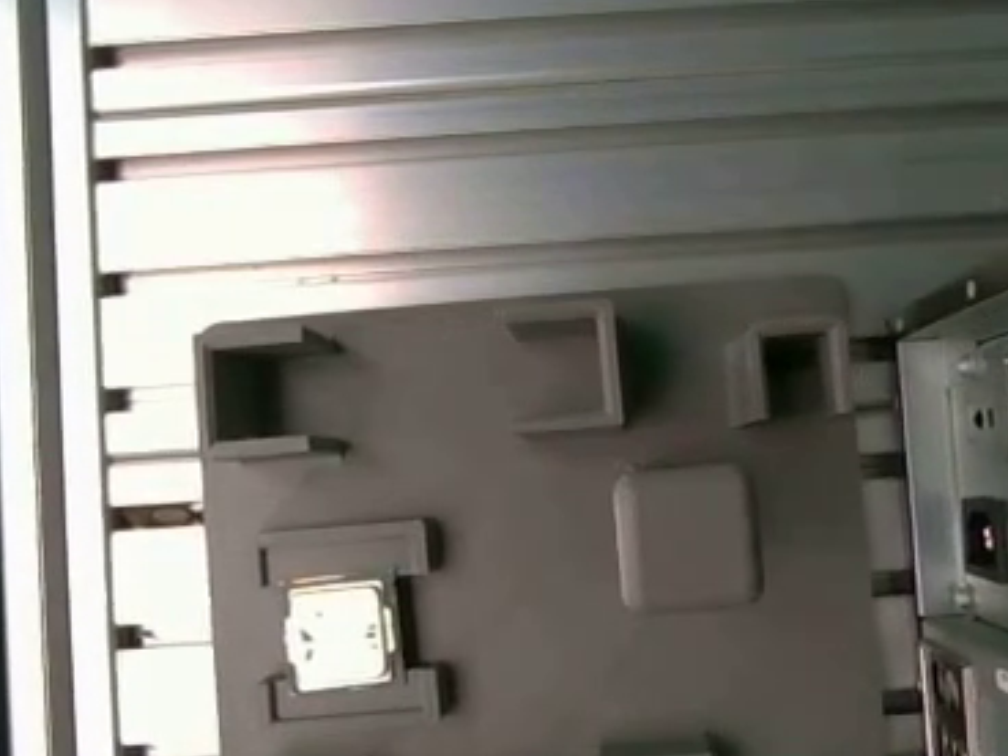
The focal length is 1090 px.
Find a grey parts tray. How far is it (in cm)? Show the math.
Location: (540, 543)
Endpoints: (217, 639), (870, 587)
Size in the image = √((870 - 217)² + (639 - 587)²) = 655 px
Real size ≈ 21.7 cm
Depth = focal length · real size / size in the image = 1090 · 21.7 / 655 = 36.1 cm
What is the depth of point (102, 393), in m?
0.369
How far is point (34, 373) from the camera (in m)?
0.368
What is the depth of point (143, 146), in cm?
37.3
